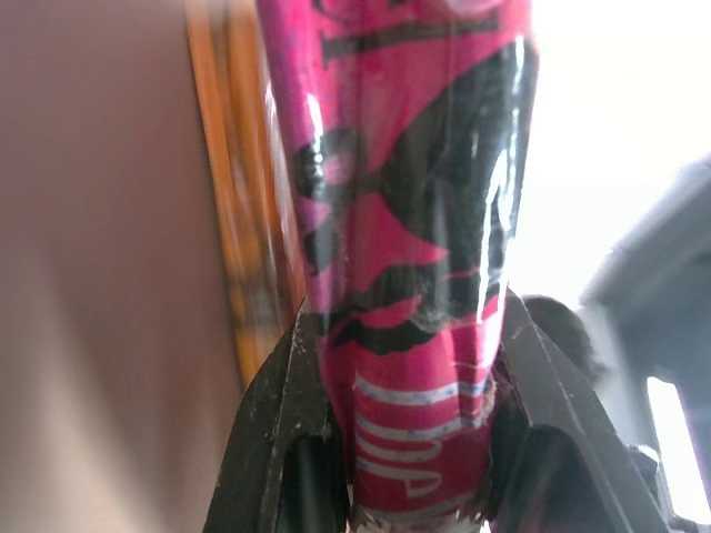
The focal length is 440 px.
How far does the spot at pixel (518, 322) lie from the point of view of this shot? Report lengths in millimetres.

73 mm.

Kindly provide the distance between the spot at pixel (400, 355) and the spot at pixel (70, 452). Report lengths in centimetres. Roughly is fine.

7 cm.

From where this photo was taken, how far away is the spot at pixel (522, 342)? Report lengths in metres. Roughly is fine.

0.07 m.

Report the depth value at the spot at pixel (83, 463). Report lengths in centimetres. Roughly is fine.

9 cm.

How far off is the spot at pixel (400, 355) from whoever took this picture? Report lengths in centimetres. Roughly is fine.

6 cm.

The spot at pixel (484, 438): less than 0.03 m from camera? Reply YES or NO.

NO.

